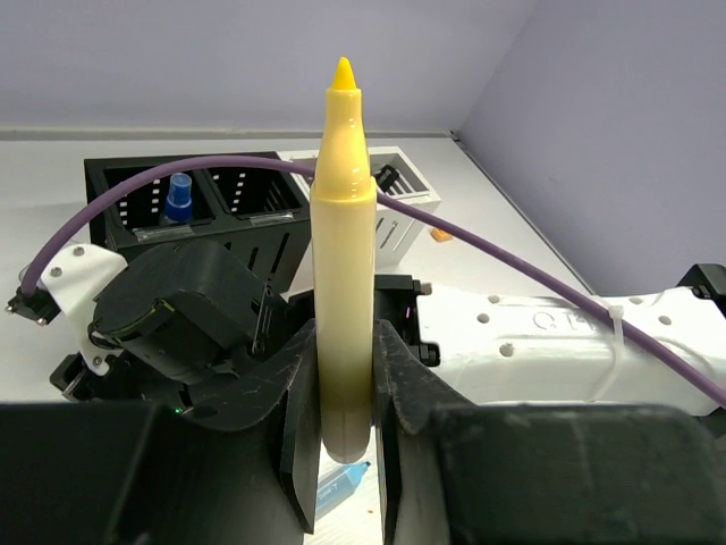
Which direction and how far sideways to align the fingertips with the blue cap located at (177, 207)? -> Left 15.9 centimetres
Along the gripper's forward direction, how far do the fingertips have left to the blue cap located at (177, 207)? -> About 21.2 centimetres
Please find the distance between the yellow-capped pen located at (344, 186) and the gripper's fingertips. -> About 6.9 centimetres
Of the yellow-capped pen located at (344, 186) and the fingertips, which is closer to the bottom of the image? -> The fingertips
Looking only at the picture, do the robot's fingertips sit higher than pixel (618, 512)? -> Yes
